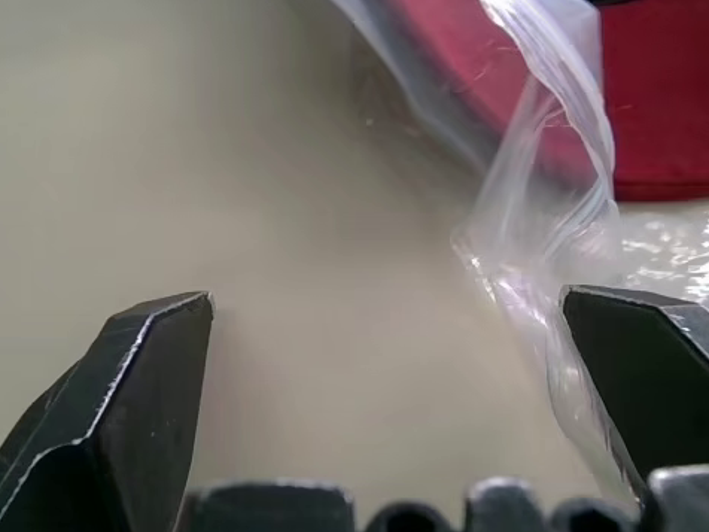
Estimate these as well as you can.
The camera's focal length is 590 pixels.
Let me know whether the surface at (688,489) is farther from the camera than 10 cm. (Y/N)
N

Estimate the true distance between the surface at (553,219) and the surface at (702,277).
3.9 cm

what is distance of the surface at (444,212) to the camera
13.0 cm

